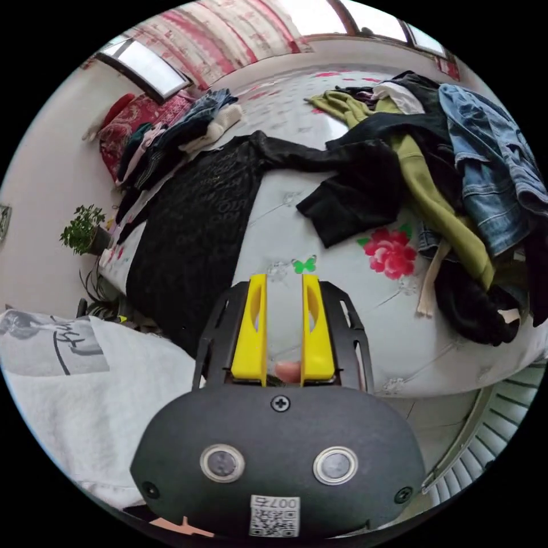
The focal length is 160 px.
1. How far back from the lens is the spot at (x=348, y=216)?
20.0 centimetres.
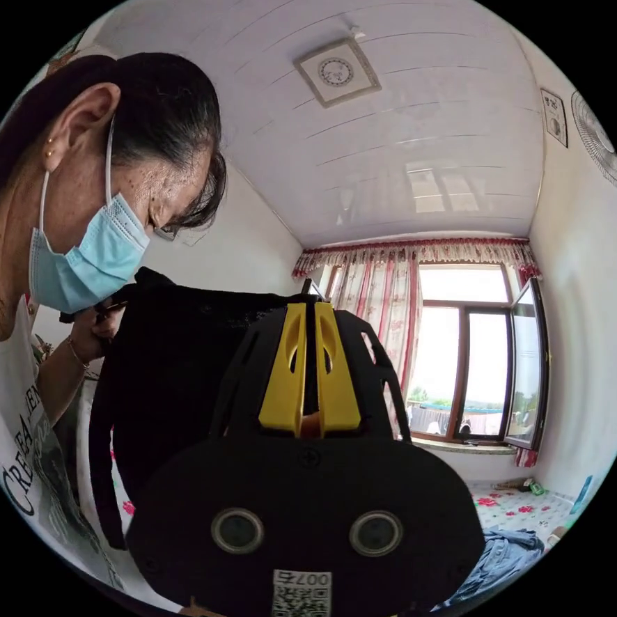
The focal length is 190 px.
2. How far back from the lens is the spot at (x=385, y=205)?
188.4 centimetres.
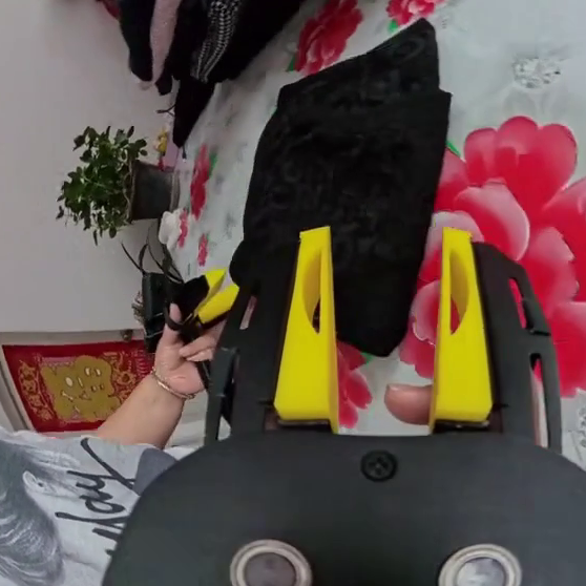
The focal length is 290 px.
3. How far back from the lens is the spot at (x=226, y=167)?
53.9 centimetres.
